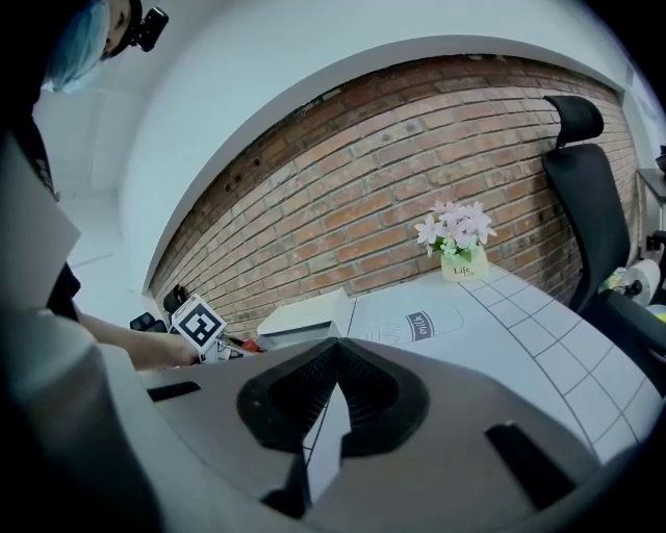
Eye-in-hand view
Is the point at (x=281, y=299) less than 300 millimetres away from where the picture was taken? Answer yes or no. no
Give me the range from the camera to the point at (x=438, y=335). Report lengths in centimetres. 23.8 centimetres
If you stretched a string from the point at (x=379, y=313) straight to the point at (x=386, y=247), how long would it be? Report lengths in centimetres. 21.1 centimetres
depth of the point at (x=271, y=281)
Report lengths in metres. 0.644 metres
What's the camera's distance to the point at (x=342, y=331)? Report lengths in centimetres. 35.0 centimetres
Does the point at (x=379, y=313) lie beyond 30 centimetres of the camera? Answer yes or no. yes
